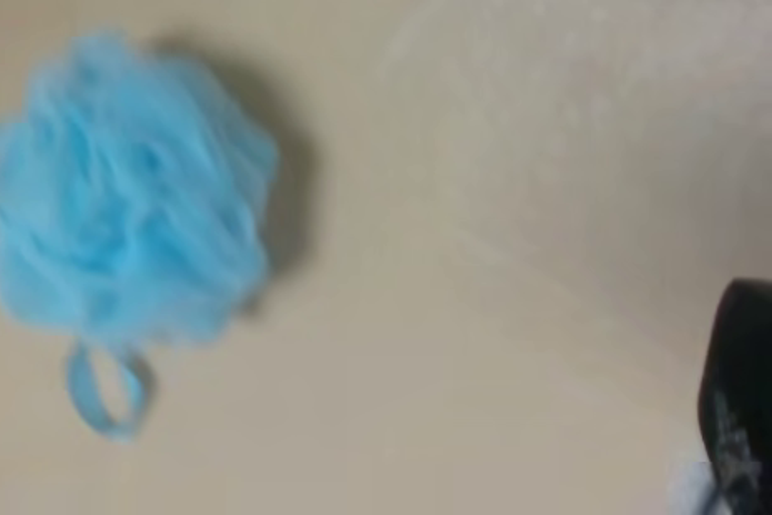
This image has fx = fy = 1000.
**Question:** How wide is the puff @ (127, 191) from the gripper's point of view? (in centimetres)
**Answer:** 13.2 centimetres

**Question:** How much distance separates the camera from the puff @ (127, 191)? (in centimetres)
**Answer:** 41.2 centimetres

